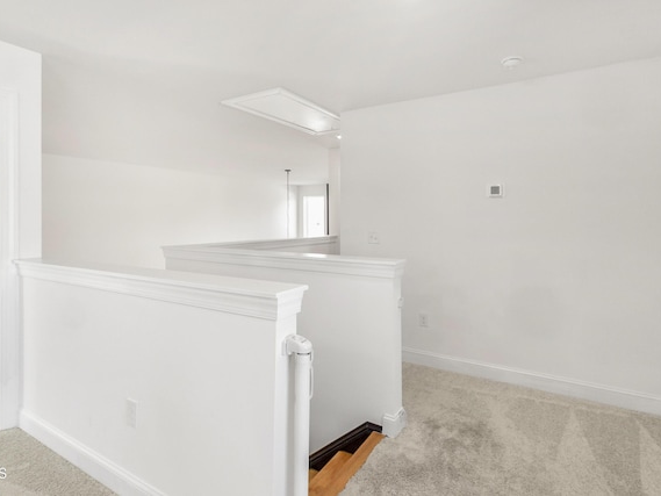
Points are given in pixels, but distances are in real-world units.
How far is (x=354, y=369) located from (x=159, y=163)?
17.1ft

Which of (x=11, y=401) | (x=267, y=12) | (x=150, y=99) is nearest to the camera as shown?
(x=267, y=12)

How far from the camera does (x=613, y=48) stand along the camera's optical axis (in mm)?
2213

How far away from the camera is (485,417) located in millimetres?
2297

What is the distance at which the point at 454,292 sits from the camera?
10.1 feet

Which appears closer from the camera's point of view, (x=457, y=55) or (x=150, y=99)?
(x=457, y=55)

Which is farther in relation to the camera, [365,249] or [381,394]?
[365,249]

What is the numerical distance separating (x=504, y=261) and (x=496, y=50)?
147 cm

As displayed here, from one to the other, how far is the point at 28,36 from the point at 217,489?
8.61 ft

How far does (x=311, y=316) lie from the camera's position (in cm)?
237

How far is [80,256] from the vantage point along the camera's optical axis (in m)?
5.56

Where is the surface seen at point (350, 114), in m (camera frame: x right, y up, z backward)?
(0.19, 1.26, -3.56)

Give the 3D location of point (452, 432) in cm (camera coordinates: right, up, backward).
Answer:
(69, -104, -211)

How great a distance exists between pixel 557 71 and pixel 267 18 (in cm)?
197

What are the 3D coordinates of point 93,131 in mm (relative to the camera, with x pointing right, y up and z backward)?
(-2640, 1296, -4276)

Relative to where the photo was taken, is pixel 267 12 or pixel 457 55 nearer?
pixel 267 12

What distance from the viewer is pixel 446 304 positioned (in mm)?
3108

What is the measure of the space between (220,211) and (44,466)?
5994 millimetres

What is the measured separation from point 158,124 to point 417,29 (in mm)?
3060

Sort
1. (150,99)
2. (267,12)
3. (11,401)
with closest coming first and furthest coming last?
(267,12) → (11,401) → (150,99)

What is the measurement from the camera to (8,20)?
2043 millimetres

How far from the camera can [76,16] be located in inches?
79.8

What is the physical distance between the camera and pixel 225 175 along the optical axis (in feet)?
24.9
